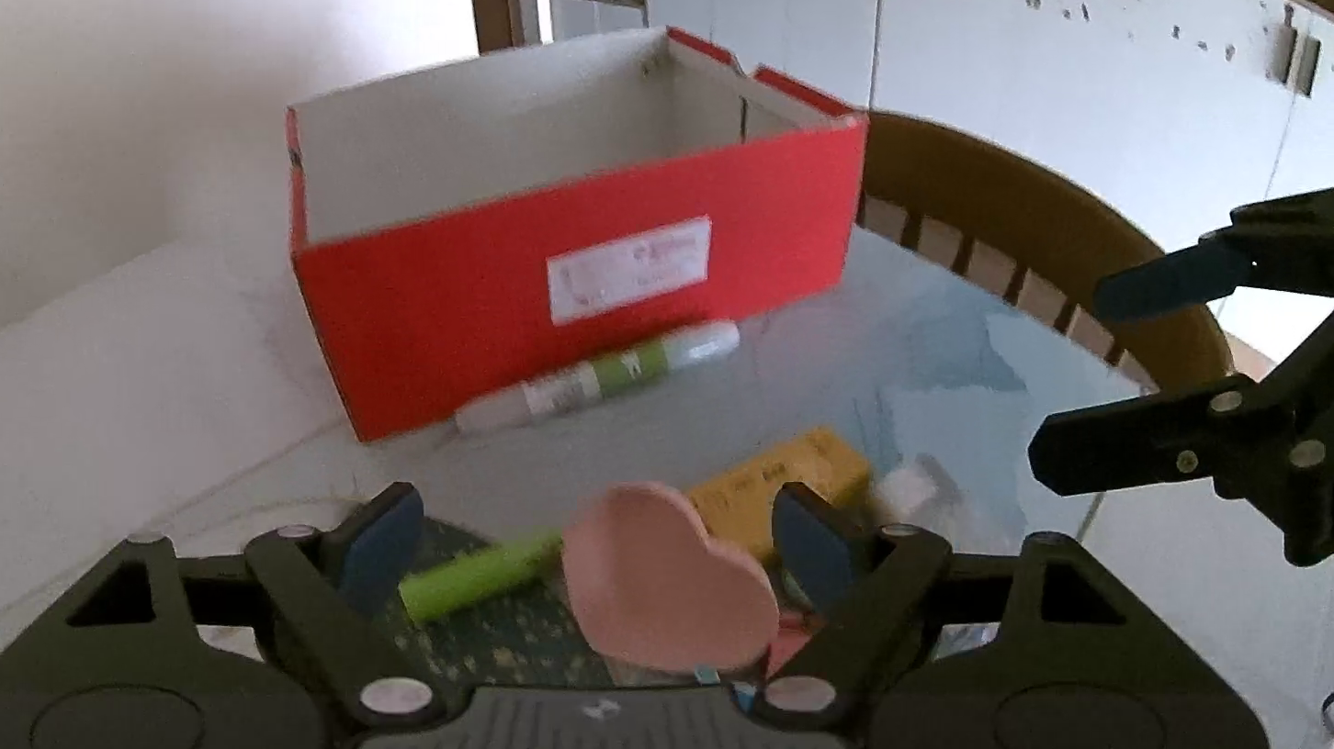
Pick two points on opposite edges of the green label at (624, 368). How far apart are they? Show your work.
Real span ≈ 3.4 cm
Opposite edges: (597, 379), (665, 353)
Span in the image = √((665 − 597)² + (379 − 353)²) = 73 px
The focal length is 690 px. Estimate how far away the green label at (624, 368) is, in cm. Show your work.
Distance = focal length × real span / span in the image = 690 × 3.4 / 73 = 32.1 cm
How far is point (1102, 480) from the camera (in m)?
0.111
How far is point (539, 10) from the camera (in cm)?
275.6
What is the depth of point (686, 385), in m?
0.318
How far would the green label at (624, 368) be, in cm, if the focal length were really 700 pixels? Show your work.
Distance = focal length × real span / span in the image = 700 × 3.4 / 73 = 32.6 cm
